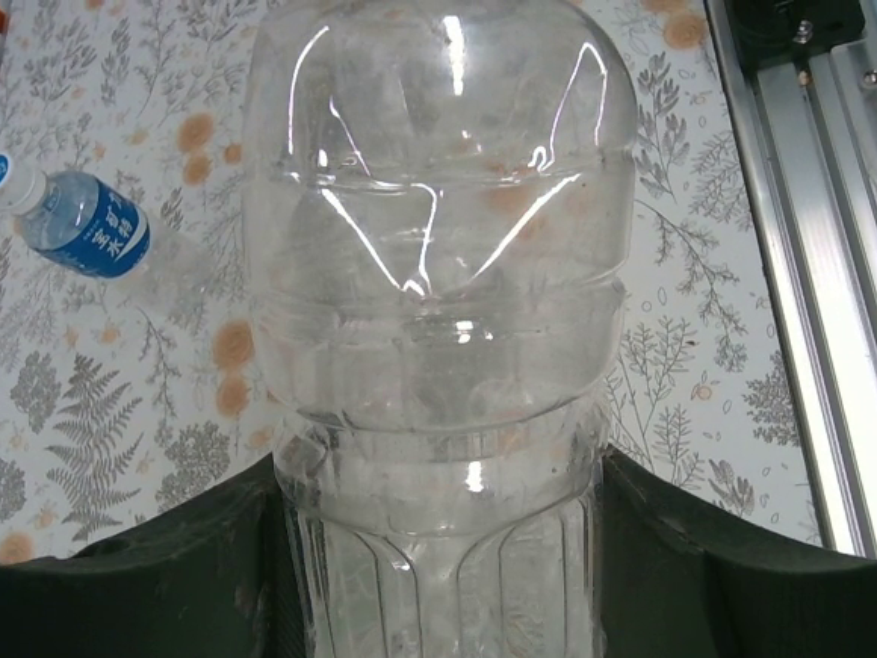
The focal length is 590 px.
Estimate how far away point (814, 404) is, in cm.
32.3
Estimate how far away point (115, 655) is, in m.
0.060
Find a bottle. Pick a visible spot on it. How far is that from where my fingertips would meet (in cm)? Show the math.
Where the fingertips would meet: at (454, 439), depth ≈ 14.9 cm
Bottle: at (77, 220), depth ≈ 37.0 cm
Ahead = object depth - fingertip depth = 37.0 - 14.9 = 22.1 cm
Right of the fingertips ≈ -23.5 cm
Down from the fingertips ≈ -11.0 cm
Straight-line distance = sqrt(ahead^2 + right^2 + down^2) = sqrt(22.1^2 + (-23.5)^2 + (-11.0)^2) = 34.1 cm
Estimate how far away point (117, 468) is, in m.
0.461
